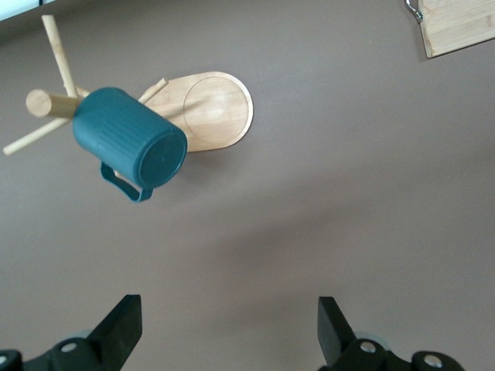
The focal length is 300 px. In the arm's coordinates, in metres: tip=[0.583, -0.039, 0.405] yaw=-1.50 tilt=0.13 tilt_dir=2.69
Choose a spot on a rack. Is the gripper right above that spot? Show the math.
Rack: at (213, 108)
Spot straight below the gripper: (258, 179)
Offset right in the image ≈ -0.079 m
Offset up in the image ≈ 0.130 m
Image right, in the arm's axes = (cos(yaw), sin(yaw)) = (cos(-1.50), sin(-1.50)) = (0.071, -0.997)
Image up, in the arm's axes = (-sin(yaw), cos(yaw)) = (0.997, 0.071)
Move = offset right * image right + offset up * image up = -0.079 * (0.071, -0.997) + 0.130 * (0.997, 0.071) = (0.124, 0.088) m
Goal = tip + move = (0.583, -0.039) + (0.124, 0.088) = (0.707, 0.049) m
Distance to move = sqrt(0.124^2 + 0.088^2) = 0.152 m
Lined up (within 0.02 m)? 0.152 >= 0.02, so no
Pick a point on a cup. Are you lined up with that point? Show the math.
Cup: at (131, 147)
Spot straight below the gripper: (258, 179)
Offset right in the image ≈ -0.112 m
Offset up in the image ≈ 0.077 m
Image right, in the arm's axes = (cos(yaw), sin(yaw)) = (cos(-1.50), sin(-1.50)) = (0.071, -0.997)
Image up, in the arm's axes = (-sin(yaw), cos(yaw)) = (0.997, 0.071)
Move = offset right * image right + offset up * image up = -0.112 * (0.071, -0.997) + 0.077 * (0.997, 0.071) = (0.069, 0.117) m
Goal = tip + move = (0.583, -0.039) + (0.069, 0.117) = (0.652, 0.078) m
Distance to move = sqrt(0.069^2 + 0.117^2) = 0.136 m
Lined up (within 0.02 m)? 0.136 >= 0.02, so no
